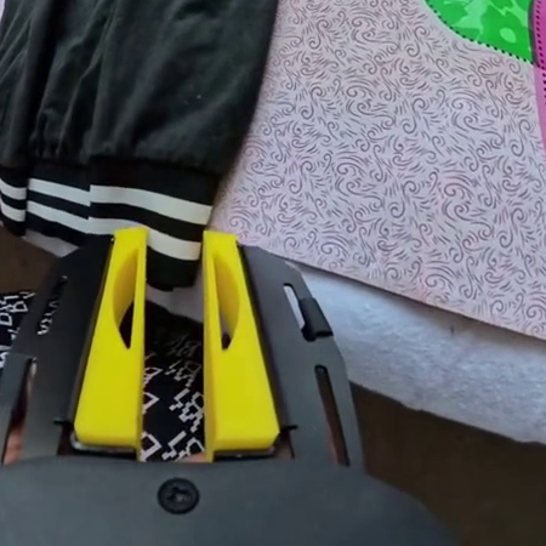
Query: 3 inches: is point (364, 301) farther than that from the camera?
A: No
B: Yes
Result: B
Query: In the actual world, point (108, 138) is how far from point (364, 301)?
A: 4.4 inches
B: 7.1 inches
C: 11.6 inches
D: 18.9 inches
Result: B
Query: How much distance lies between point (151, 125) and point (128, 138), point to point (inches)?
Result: 0.7 inches.
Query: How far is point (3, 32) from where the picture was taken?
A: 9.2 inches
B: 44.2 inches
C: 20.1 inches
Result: A
